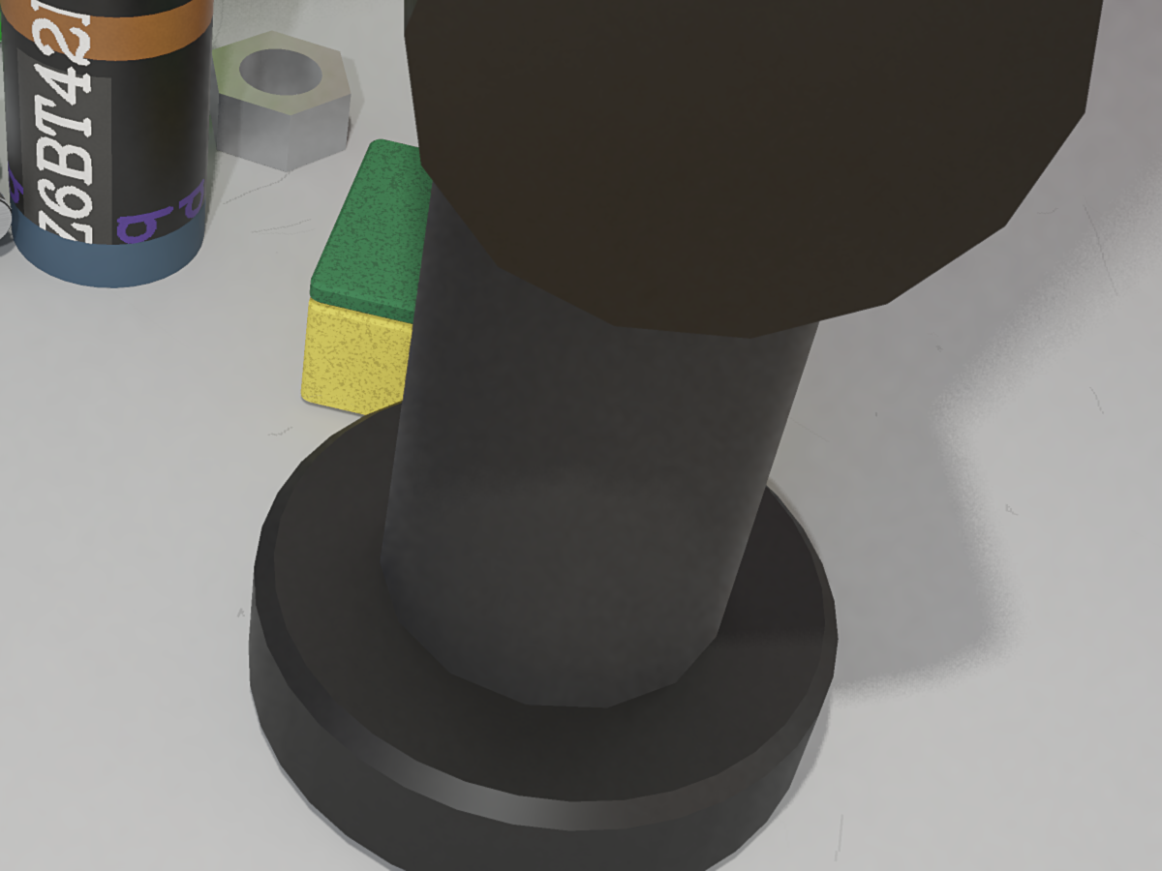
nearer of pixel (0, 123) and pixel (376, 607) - pixel (376, 607)
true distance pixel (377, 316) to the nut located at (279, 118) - 108 mm
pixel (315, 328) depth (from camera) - 476 mm
